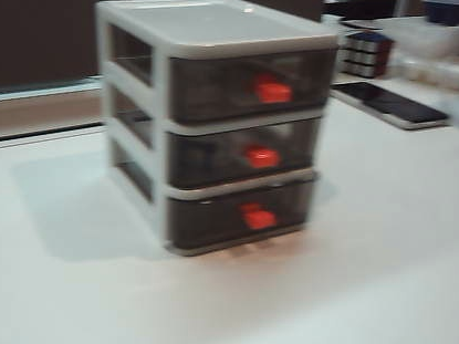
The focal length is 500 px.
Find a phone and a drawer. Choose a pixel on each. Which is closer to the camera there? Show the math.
Phone: pixel (388, 103), depth ≈ 69.4 cm
Drawer: pixel (219, 91), depth ≈ 32.8 cm
Compare the depths: 32.8 < 69.4
Closer: drawer
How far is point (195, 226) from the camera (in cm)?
37.3
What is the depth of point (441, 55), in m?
0.808
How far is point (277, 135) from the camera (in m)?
0.371
